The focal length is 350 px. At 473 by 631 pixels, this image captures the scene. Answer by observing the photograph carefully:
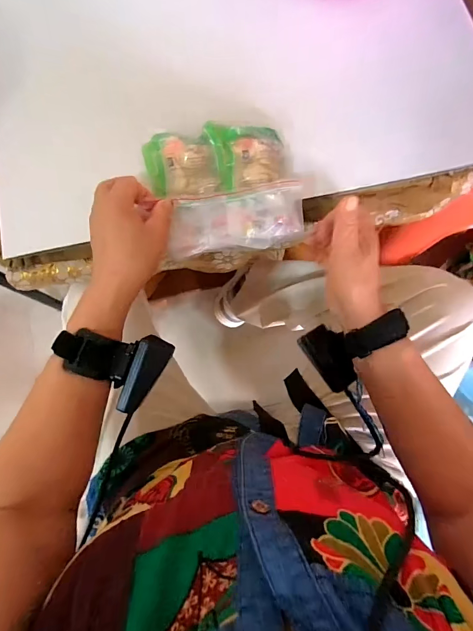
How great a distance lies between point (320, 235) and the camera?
37.6 centimetres

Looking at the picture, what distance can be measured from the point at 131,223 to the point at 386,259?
70.0 cm

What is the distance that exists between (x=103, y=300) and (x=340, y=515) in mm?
236

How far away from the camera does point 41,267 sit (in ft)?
1.271

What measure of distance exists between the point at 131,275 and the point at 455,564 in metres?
0.364

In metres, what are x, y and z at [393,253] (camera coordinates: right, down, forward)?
(0.364, -0.147, 0.827)

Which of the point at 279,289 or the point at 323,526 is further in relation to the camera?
the point at 279,289

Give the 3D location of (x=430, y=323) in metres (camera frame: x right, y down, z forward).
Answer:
(0.226, 0.008, 0.419)

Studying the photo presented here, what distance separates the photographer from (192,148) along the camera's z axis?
35.5 cm

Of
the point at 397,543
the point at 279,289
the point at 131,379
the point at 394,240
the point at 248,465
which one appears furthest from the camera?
the point at 394,240

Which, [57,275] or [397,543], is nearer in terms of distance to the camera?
[397,543]

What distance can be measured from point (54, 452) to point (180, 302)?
60.5 cm

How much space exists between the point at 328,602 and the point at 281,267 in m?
0.517

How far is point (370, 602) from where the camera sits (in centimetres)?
17.2

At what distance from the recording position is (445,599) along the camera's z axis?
0.196 m

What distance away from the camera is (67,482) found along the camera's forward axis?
0.279 m

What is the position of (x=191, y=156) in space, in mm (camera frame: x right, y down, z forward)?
(-47, -165, 356)

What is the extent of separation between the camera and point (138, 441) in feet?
1.344

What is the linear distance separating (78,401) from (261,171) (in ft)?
0.933

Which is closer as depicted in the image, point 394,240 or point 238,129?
point 238,129

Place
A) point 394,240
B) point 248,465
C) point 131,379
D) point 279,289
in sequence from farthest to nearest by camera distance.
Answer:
point 394,240 > point 279,289 > point 131,379 > point 248,465

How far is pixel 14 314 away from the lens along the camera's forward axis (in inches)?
34.59

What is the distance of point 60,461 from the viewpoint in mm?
273
